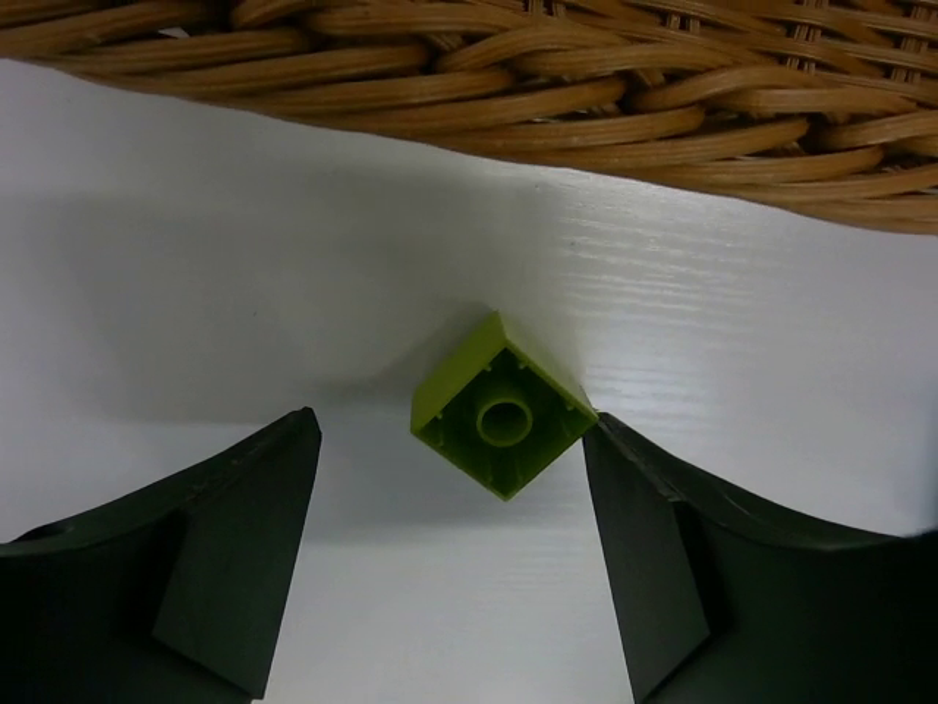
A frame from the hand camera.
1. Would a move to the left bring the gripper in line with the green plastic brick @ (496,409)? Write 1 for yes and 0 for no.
0
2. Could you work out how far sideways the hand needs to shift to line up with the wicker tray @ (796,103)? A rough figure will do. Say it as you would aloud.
Right: forty-eight millimetres.
